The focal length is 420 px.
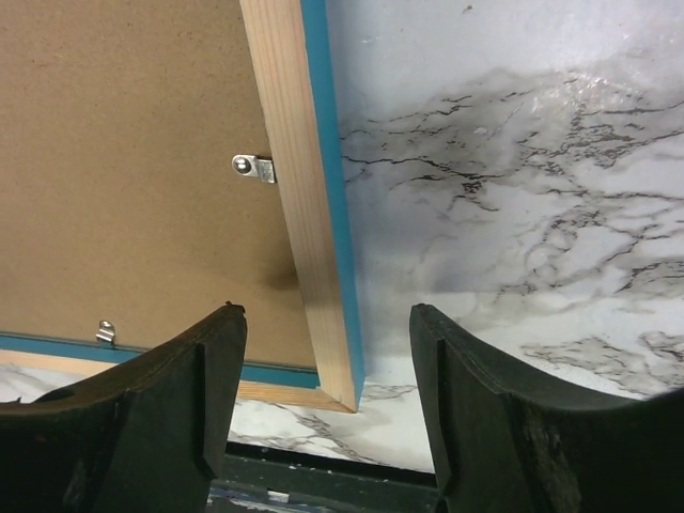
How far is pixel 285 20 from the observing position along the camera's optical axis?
0.315 feet

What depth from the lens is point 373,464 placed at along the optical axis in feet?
0.83

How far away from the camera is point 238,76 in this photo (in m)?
0.12

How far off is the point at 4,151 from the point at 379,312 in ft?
0.50

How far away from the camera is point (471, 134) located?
0.397ft

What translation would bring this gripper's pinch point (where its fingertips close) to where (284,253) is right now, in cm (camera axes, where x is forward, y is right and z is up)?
(0.2, -1.5, 2.1)

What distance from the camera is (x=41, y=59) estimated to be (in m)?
0.13

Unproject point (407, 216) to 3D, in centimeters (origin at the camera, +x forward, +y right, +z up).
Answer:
(14.2, 2.1, 1.4)

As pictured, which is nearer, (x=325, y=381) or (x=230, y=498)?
(x=325, y=381)

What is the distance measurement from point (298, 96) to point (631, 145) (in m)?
0.09

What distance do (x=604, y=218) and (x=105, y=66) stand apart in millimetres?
158

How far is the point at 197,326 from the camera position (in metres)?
0.12

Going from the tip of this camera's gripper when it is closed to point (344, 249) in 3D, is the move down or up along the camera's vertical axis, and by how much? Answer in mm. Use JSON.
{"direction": "up", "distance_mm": 23}

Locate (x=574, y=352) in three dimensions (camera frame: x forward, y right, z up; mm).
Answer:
(164, 90, -37)

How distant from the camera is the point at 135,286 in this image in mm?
181

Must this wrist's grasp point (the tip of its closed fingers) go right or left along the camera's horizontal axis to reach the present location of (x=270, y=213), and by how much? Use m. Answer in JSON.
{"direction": "left", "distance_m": 0.019}

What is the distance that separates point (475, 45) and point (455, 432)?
96mm

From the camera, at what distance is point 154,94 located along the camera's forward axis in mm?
125

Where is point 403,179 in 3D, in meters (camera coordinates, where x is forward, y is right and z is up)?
(0.134, 0.019, 0.026)

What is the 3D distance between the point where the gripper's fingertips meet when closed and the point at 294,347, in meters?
0.04

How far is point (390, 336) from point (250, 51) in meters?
0.12

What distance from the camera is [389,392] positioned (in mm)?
205

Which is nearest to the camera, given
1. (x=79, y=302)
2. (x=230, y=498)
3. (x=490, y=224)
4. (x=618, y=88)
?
(x=618, y=88)

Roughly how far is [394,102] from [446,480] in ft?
0.34

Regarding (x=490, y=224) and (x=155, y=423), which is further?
(x=490, y=224)

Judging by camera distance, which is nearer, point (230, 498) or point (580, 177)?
point (580, 177)

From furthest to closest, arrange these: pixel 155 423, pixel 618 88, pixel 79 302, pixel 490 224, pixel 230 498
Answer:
pixel 230 498 → pixel 79 302 → pixel 490 224 → pixel 618 88 → pixel 155 423
